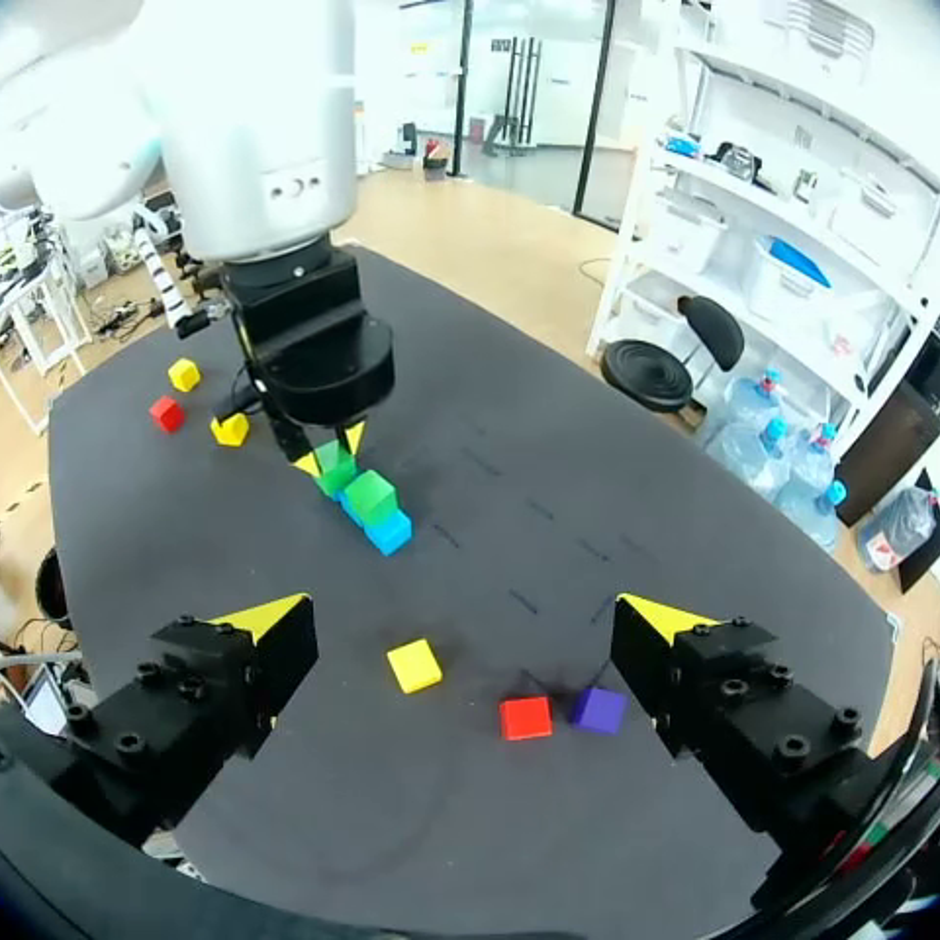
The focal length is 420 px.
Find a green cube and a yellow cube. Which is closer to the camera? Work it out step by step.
Green cube: pixel (373, 498), depth ≈ 31.6 cm
Yellow cube: pixel (416, 666), depth ≈ 26.3 cm
Depths: 26.3 < 31.6
Closer to the camera: yellow cube
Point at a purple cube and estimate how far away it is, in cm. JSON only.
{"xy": [598, 709], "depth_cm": 24.9}
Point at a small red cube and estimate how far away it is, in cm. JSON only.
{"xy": [525, 715], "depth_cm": 24.5}
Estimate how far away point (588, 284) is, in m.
2.264
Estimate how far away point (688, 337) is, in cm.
136.8
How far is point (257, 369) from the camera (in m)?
0.194
